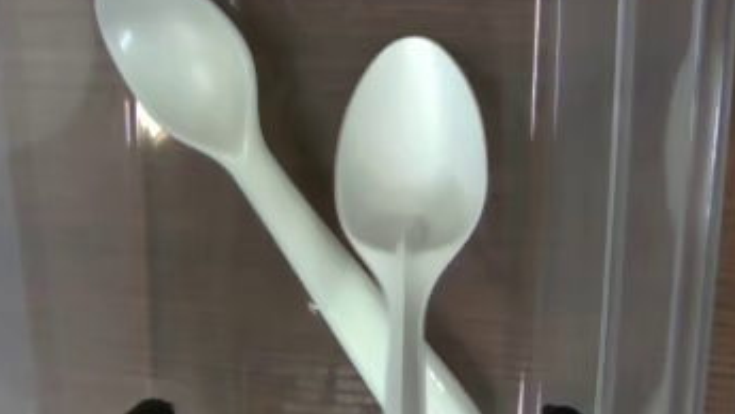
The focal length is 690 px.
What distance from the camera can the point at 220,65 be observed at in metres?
0.175

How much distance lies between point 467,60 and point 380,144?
0.033 metres

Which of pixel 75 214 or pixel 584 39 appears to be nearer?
pixel 584 39

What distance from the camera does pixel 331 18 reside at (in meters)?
0.184

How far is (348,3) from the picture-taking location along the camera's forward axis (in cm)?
18.2

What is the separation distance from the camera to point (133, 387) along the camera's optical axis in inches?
8.27

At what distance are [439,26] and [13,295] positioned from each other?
0.490 feet

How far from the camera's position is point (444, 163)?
17.3 centimetres

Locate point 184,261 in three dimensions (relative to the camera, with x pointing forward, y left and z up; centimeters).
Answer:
(20.1, 5.3, -1.6)

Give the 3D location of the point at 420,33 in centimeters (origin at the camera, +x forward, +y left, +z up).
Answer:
(18.2, -1.4, 4.6)

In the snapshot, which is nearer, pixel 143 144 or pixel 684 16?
pixel 684 16

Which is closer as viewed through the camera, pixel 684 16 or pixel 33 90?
pixel 684 16

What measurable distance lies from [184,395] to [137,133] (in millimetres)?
79

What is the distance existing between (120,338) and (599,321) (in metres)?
0.139

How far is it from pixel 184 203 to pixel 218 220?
0.036 ft

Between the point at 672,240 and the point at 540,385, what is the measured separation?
0.054 metres

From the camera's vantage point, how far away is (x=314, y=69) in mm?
187

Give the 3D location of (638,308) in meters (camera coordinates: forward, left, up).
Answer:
(0.190, -0.073, -0.027)

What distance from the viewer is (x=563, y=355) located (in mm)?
194

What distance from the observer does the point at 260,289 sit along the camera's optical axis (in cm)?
20.0

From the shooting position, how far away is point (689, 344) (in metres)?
0.190
